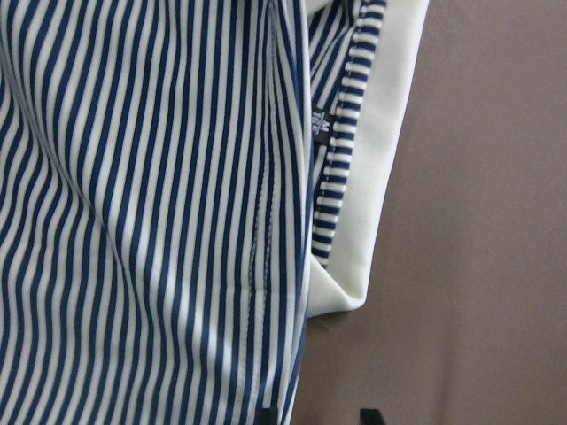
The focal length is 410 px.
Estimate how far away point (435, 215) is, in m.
0.189
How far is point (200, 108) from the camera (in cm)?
18.0
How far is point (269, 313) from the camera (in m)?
0.171
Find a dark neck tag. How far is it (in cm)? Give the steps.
Position in the image: (322, 119)
Opposite edges: (321, 143), (323, 111)
Size in pixels = sqrt((323 - 321)**2 + (143 - 111)**2) = 32 px
Real size ~ 1.5 cm
Distance = focal length * real size / size in pixels = 410 * 1.5 / 32 = 19.2 cm
